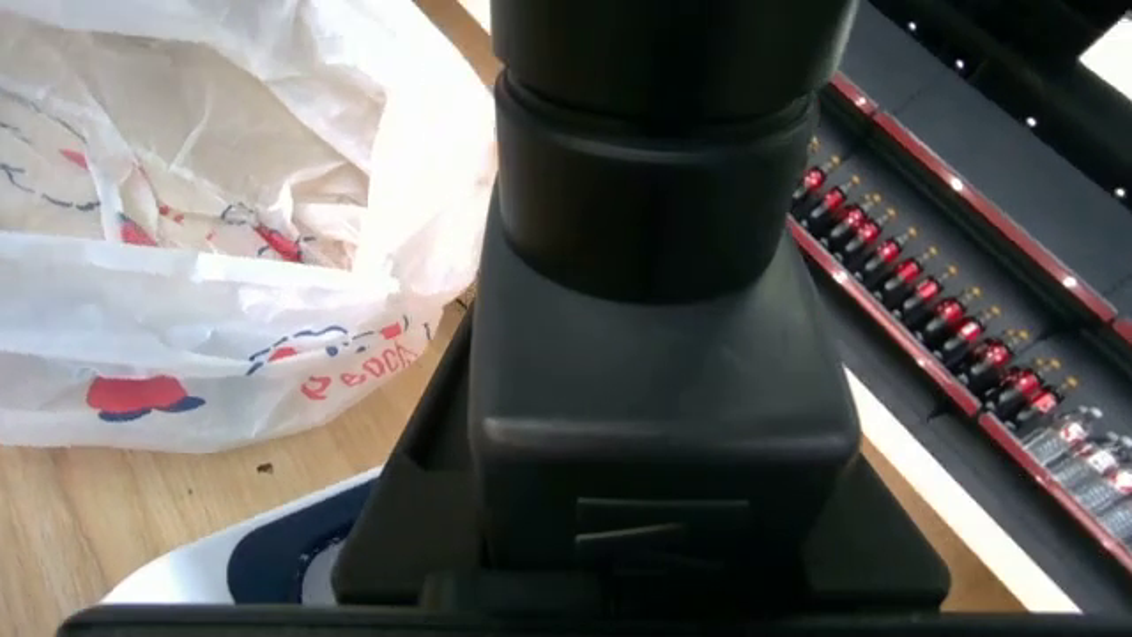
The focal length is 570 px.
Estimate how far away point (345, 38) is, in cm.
33.6
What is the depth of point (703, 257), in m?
0.062
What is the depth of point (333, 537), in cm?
13.9
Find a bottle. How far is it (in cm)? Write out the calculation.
Location: (1063, 436)
Opposite edges: (1032, 456), (1100, 412)
Apparent size = sqrt((1100 - 1032)^2 + (456 - 412)^2) = 81 px
Actual size: about 21.3 cm
Depth = focal length * actual size / apparent size = 570 * 21.3 / 81 = 149.9 cm
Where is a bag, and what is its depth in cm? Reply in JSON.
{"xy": [250, 165], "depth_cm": 34.8}
